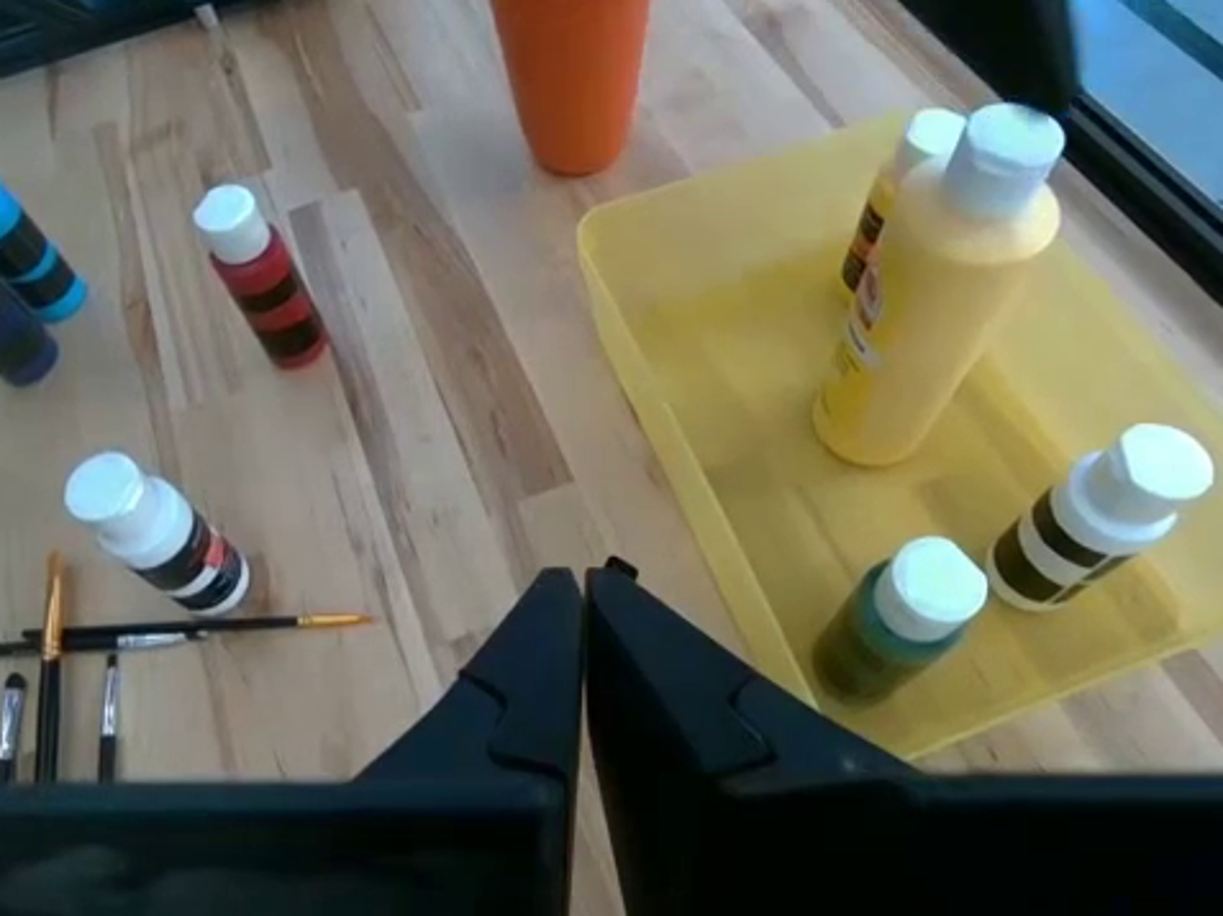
Prompt: Would moving the green bottle at pixel column 901, row 622 a bit to the right, as the camera sees it, bring it sideways closer to the orange cup?
A. yes
B. no
Response: B.

Prompt: Which side border of the image, right or left, has more space between it and the dark striped bottle at pixel column 1096, row 532?
A. left
B. right
Response: A.

Prompt: Is it false that the tall yellow bottle at pixel column 931, row 291 sits left of the photo's centre?
A. yes
B. no
Response: A.

Prompt: A hand sweeping in sideways from the left side of the frame would come level with which one first, the red bottle at pixel column 260, row 275 or the orange cup?
A. the orange cup
B. the red bottle
Response: B.

Prompt: For a grab at the centre of this view, which way would the grab be too far relative to the dark striped bottle at pixel column 1096, row 532, right or left?
A. left
B. right
Response: A.

Prompt: If this photo were flipped horizontally, left to right, would the black-and-white bottle at pixel column 157, row 540 be on the left or right side of the green bottle at pixel column 901, row 622?
A. right
B. left
Response: A.

